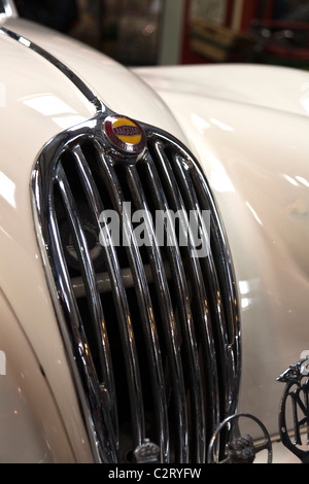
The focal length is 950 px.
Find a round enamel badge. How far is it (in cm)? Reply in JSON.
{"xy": [125, 134], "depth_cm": 117.8}
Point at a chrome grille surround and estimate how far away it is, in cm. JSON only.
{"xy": [139, 297], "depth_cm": 112.0}
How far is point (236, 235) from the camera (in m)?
1.249
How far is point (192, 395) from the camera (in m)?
1.152
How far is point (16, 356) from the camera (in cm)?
106.1
